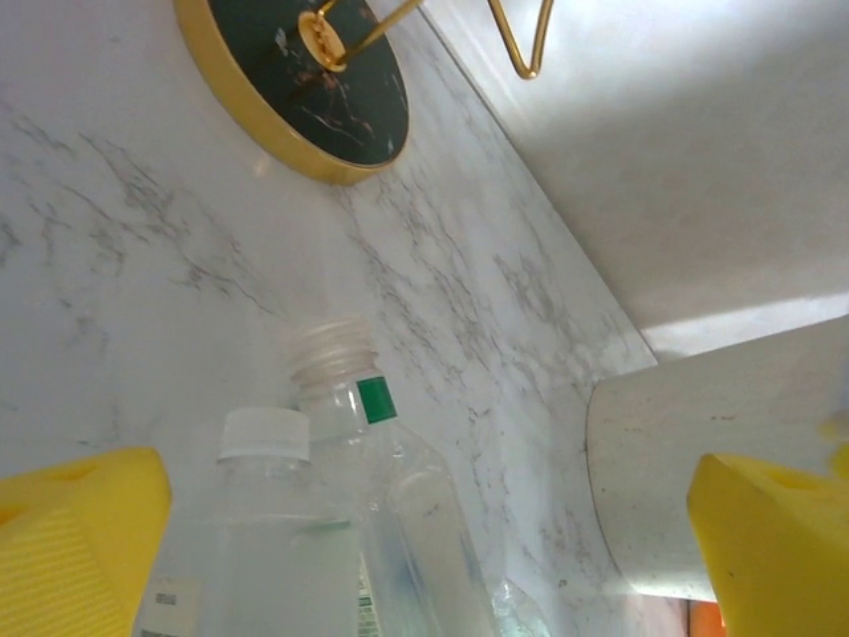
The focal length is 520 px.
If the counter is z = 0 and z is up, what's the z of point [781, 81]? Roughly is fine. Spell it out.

Twenty-three centimetres.

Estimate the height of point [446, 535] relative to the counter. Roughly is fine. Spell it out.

Six centimetres.

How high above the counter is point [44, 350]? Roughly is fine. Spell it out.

Zero centimetres.

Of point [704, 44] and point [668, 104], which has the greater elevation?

Point [704, 44].

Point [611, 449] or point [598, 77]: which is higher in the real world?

Point [598, 77].

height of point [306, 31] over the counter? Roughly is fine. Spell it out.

Two centimetres.

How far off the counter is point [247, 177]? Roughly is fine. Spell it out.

Zero centimetres.

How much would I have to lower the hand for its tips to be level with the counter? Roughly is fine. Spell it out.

Thirteen centimetres.

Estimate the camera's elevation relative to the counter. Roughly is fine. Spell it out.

Nineteen centimetres.

